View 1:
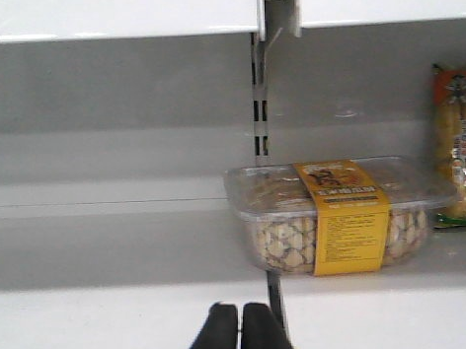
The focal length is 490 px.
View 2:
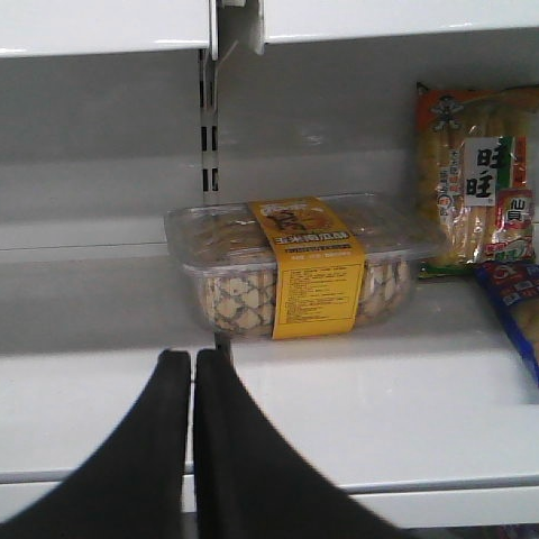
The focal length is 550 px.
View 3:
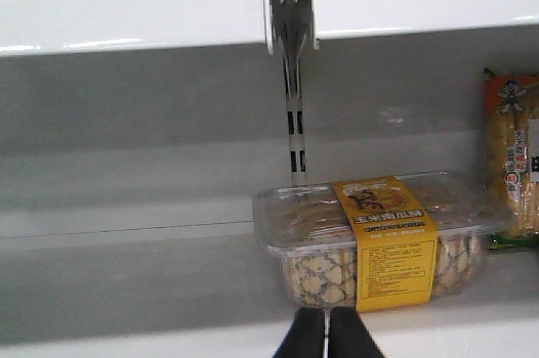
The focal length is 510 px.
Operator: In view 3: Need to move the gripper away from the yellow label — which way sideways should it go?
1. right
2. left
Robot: 2
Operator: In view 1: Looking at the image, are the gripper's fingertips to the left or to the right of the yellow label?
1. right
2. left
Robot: 2
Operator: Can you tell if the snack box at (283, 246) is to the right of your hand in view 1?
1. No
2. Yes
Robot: 2
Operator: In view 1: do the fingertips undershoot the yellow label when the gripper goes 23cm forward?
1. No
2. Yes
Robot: 2
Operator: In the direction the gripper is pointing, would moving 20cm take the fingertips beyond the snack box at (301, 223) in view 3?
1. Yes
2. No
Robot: 2
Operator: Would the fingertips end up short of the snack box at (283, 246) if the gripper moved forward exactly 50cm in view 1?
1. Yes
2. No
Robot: 2
